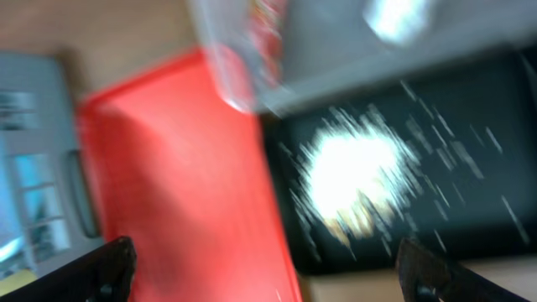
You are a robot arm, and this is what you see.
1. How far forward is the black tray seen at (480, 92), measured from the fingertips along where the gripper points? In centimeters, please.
Roughly 18.6 cm.
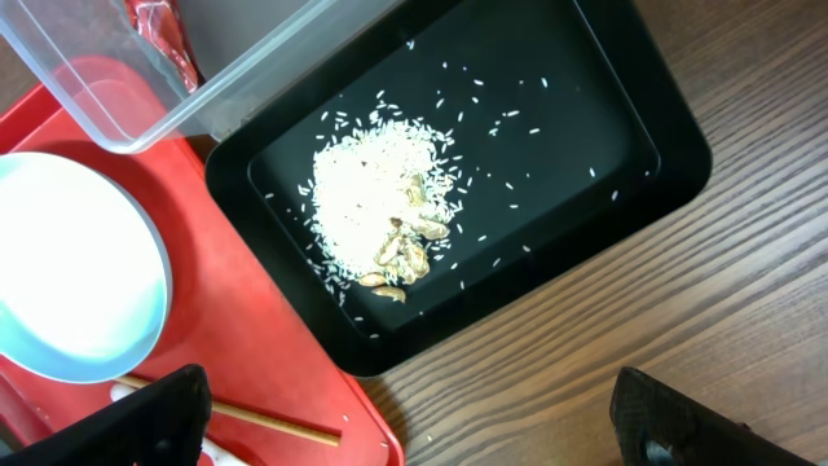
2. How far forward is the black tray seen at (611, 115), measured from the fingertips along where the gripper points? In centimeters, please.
Roughly 20.9 cm.
